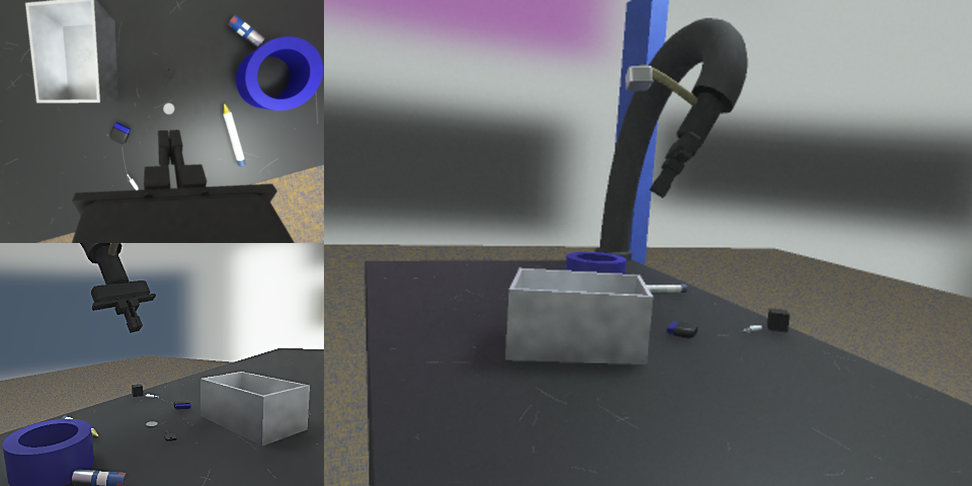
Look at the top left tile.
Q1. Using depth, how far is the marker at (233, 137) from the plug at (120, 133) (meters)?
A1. Around 0.222 m.

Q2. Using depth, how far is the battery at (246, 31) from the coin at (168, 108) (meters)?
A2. Around 0.189 m.

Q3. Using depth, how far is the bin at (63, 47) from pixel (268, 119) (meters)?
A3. Around 0.426 m.

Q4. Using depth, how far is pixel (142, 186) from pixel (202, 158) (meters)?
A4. Around 0.145 m.

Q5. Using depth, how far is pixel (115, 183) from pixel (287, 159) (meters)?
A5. Around 0.356 m.

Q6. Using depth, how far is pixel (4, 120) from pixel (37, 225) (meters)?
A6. Around 0.267 m.

